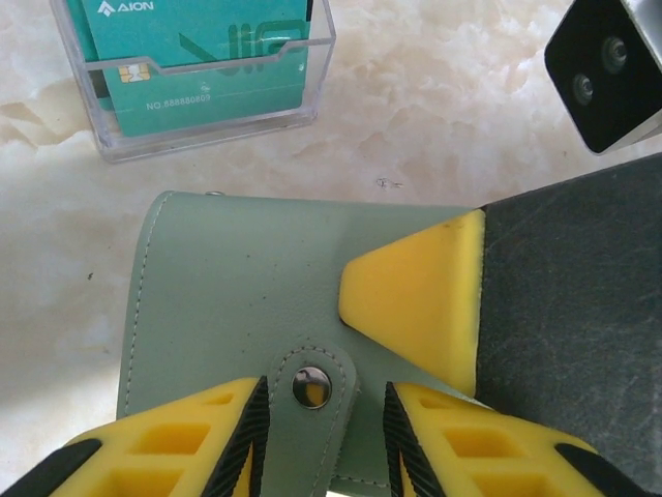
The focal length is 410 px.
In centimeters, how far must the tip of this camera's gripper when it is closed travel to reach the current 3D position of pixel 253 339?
2.5

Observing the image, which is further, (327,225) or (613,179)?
(327,225)

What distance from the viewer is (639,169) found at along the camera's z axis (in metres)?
0.06

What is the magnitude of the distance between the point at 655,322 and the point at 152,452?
79 mm

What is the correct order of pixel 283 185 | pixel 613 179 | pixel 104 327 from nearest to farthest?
pixel 613 179
pixel 104 327
pixel 283 185

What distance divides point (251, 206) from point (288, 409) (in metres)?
0.05

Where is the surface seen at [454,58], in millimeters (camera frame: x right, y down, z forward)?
(84, -125, 261)

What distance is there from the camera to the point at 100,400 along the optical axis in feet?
0.55

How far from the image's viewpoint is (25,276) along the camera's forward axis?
162mm

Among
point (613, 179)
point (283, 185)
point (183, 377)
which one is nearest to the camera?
point (613, 179)

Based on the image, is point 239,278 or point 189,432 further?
point 239,278

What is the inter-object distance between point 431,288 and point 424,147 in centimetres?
18.1

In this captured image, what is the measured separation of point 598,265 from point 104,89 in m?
0.17

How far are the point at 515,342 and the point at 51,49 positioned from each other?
0.695ft

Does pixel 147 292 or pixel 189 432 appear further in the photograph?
pixel 147 292

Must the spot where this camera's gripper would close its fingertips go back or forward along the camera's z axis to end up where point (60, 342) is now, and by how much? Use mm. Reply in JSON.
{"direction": "forward", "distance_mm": 70}

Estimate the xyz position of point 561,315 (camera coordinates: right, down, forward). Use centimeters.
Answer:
(4.0, 1.1, 6.7)

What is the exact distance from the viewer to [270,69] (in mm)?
182

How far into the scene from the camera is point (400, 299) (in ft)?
0.29

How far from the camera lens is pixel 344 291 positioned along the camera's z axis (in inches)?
4.01

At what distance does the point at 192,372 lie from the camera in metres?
0.10

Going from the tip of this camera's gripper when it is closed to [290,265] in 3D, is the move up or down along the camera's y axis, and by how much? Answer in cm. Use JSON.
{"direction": "up", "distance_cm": 3.1}

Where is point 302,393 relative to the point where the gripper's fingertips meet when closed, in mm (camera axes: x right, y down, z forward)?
(-6, 0, 4)

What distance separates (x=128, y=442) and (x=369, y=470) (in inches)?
2.35

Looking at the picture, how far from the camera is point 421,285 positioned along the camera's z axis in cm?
8.3

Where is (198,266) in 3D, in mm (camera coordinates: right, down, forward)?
(-34, 4, 108)

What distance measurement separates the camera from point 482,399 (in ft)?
0.25
